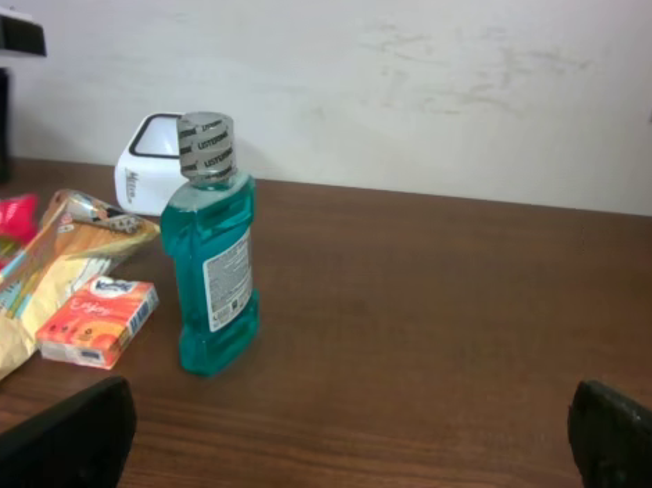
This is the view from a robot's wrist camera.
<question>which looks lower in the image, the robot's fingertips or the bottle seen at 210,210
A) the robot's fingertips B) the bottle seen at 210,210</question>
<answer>A</answer>
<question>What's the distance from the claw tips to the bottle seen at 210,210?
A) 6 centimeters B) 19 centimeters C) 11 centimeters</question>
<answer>B</answer>
